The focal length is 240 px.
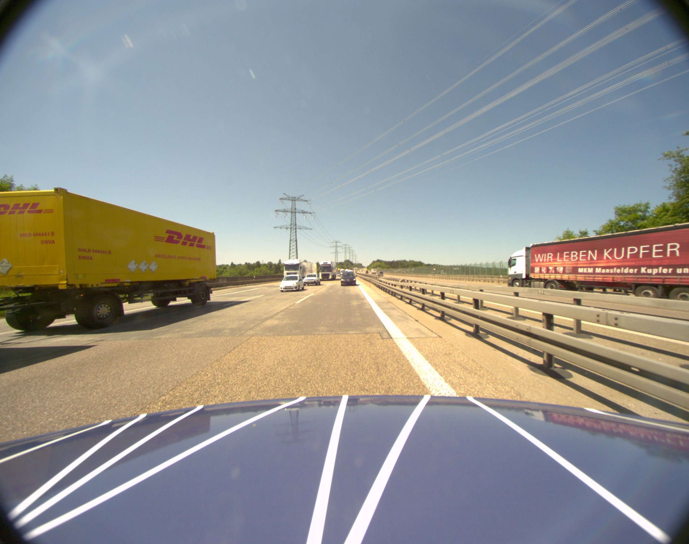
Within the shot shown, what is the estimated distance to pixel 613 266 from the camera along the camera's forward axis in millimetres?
14098

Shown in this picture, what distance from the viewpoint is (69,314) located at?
7.08 m

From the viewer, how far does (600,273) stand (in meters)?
14.8

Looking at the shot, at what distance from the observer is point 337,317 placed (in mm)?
8913

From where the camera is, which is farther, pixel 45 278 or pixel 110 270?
pixel 110 270

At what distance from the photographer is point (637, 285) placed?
44.1ft

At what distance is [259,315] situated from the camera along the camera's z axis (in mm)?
9921

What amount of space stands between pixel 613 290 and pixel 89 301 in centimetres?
2461

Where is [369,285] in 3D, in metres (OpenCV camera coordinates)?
(2.60, 1.15, 26.66)

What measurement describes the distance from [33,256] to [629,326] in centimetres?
1420

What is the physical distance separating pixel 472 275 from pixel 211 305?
156ft

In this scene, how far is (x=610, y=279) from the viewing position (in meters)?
14.2

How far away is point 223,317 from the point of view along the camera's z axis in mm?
9770

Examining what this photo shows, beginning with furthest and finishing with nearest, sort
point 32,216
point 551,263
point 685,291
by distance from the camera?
point 551,263
point 685,291
point 32,216

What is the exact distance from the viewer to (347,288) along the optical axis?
23086 mm

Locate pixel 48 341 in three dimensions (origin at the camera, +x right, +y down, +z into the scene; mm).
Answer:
(-8220, 1843, 6681)

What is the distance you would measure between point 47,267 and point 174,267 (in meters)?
4.15

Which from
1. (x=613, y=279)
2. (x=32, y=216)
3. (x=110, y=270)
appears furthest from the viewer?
(x=613, y=279)

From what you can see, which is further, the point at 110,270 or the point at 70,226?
the point at 110,270

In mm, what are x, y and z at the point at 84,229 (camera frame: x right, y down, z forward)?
(-7637, -1314, 7084)

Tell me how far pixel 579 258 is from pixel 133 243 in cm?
2447

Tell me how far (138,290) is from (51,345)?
140 inches
